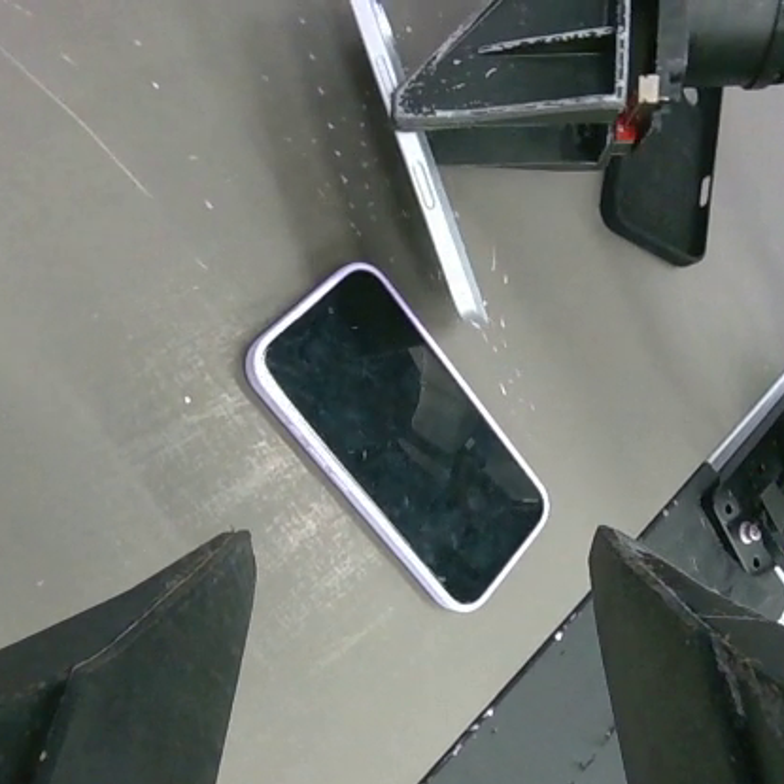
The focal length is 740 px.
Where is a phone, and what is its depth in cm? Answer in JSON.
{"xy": [352, 373], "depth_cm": 30.6}
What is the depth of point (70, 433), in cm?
25.8
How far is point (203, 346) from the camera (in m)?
0.285
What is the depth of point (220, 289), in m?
0.290
